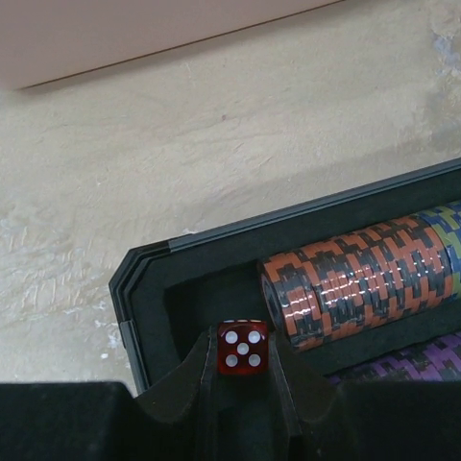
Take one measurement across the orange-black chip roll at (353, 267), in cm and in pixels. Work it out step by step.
Real size: about 3.7 cm
Edge pixels: (343, 234), (371, 327)
Size in the image = sqrt((371 - 343)^2 + (327 - 234)^2) = 97 px
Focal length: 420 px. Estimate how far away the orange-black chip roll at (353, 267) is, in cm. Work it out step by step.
Depth = focal length * real size / size in the image = 420 * 3.7 / 97 = 16.0 cm
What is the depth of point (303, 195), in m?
0.227
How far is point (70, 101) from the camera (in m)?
0.228
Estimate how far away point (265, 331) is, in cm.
13.8
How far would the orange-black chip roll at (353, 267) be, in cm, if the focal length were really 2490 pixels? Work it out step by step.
Depth = focal length * real size / size in the image = 2490 * 3.7 / 97 = 95.0 cm
